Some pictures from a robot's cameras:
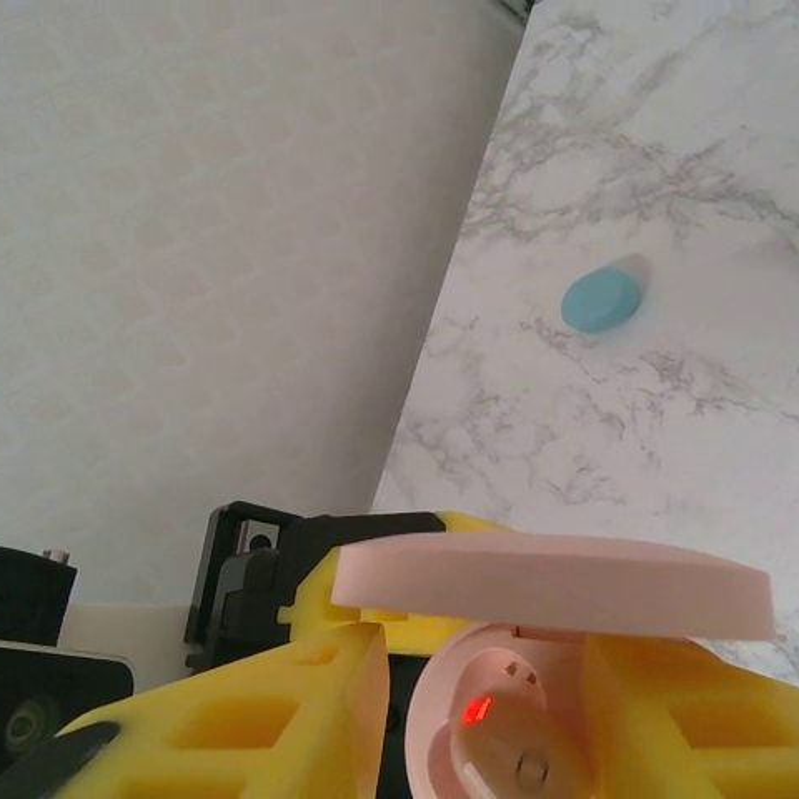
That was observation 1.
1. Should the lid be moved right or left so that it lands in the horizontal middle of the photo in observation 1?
left
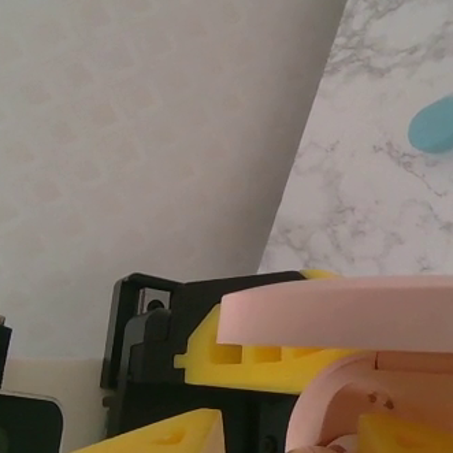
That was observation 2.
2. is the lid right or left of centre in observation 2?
right
